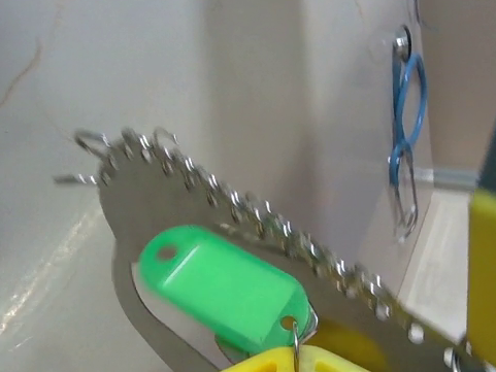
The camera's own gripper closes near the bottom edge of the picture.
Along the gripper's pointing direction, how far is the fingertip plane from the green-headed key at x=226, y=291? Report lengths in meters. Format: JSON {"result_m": 0.019}
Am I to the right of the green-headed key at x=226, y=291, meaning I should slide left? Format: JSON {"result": true}
